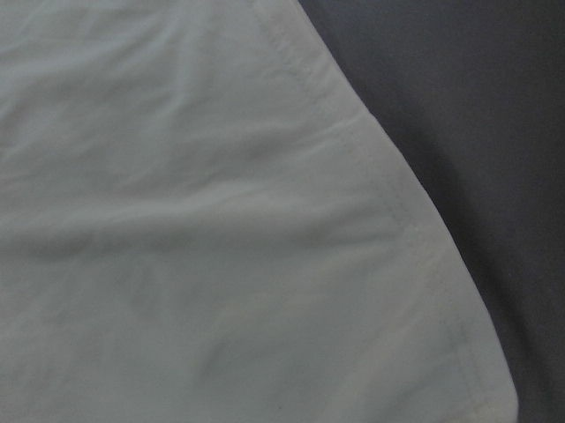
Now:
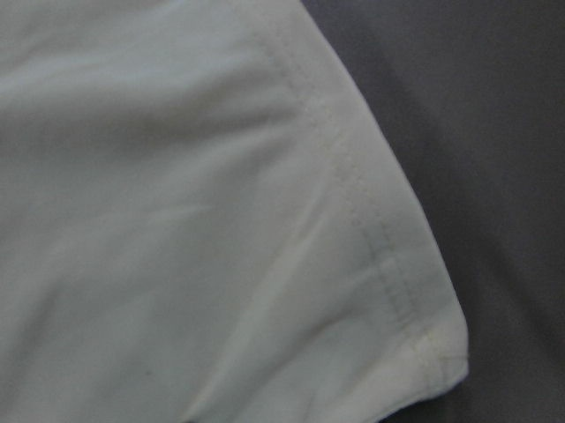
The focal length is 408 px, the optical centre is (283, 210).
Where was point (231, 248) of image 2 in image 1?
[346, 328]
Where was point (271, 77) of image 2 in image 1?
[381, 210]
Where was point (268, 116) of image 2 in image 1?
[378, 237]
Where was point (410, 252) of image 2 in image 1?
[479, 346]
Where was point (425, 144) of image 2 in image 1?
[495, 264]
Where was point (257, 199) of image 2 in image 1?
[366, 295]
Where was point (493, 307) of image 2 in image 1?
[541, 390]
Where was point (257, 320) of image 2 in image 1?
[362, 382]
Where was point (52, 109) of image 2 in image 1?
[228, 222]
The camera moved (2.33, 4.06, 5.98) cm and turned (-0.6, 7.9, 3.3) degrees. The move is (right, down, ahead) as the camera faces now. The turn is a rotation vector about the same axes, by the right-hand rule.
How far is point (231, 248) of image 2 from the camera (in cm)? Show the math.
Same point in image 1: (346, 328)
Lens distortion: small
Without the rotation = (346, 328) rotated by (0.6, -7.9, -3.3) degrees = (296, 320)
Shift in y = 320 - 248 = 72 px
Pixels from centre = 320 - 210 = 110 px
Depth = (focal length × move down - pixels from centre × move ahead) / shift = (408 × 4.06 - 110 × 5.98) / 72 = (1656.48 - 657.8) / 72 = 998.68 / 72 = 13.9 cm
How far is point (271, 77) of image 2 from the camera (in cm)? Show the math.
Same point in image 1: (381, 210)
Lens distortion: small
Without the rotation = (381, 210) rotated by (0.6, -7.9, -3.3) degrees = (323, 202)
Shift in y = 202 - 77 = 125 px
Pixels from centre = 202 - 210 = -8 px
Depth = (focal length × move down - pixels from centre × move ahead) / shift = (408 × 4.06 - (-8) × 5.98) / 125 = (1656.48 - (-47.84)) / 125 = 1704.32 / 125 = 13.6 cm
